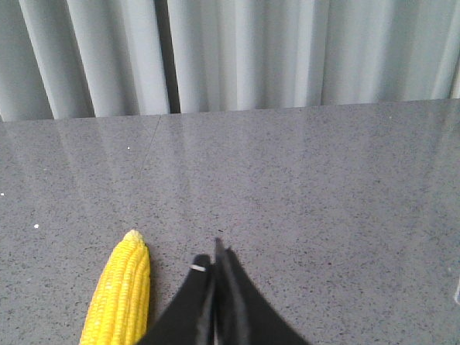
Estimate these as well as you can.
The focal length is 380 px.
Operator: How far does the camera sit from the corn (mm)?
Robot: 307 millimetres.
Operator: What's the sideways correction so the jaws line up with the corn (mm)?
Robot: 78 millimetres to the left or so.
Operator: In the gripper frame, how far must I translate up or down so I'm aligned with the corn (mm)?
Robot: The corn is 137 millimetres down.
